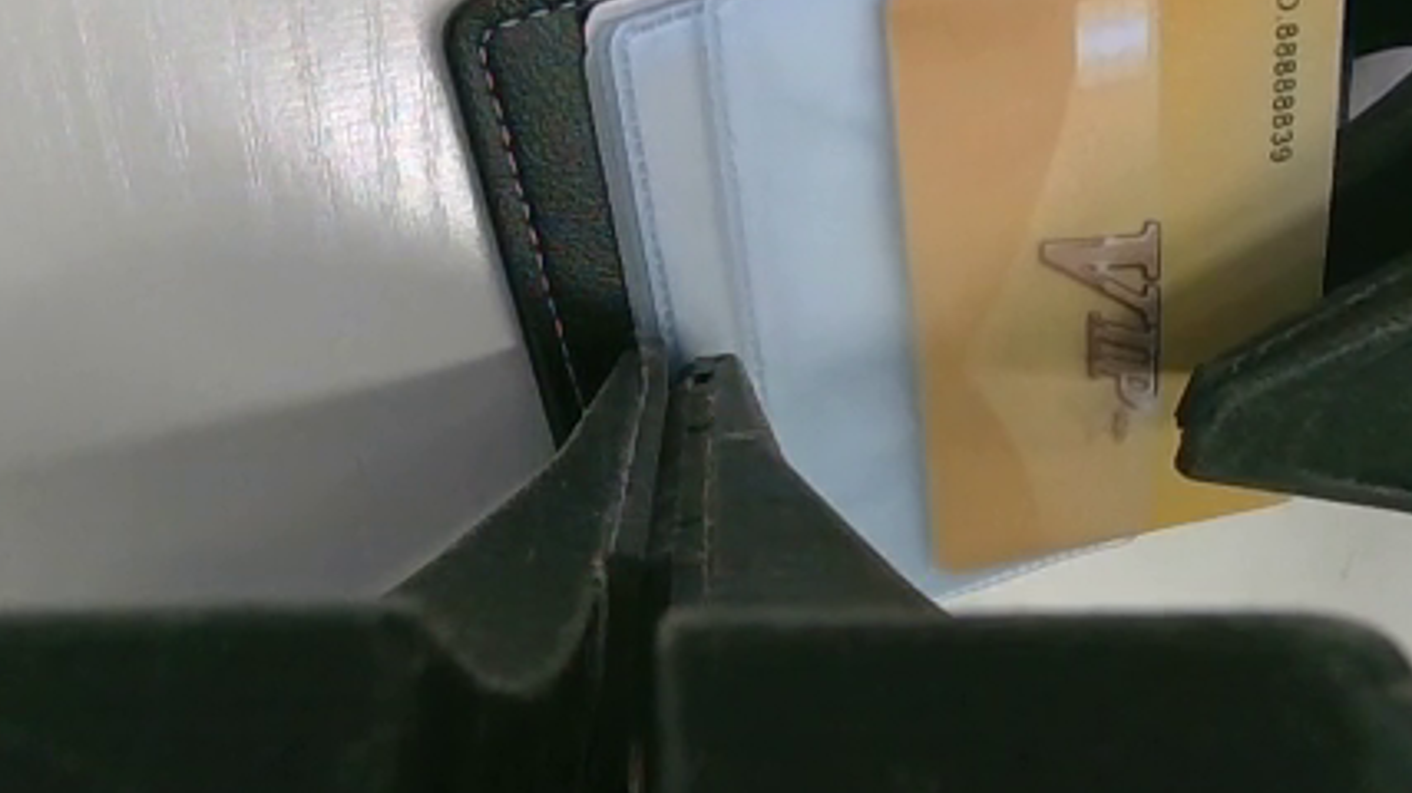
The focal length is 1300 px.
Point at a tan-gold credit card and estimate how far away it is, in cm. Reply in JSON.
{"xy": [1119, 107], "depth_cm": 14.6}
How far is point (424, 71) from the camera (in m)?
0.128
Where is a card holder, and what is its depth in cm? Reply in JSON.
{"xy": [517, 37], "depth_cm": 13.0}
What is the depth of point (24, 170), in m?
0.108
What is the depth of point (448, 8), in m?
0.127
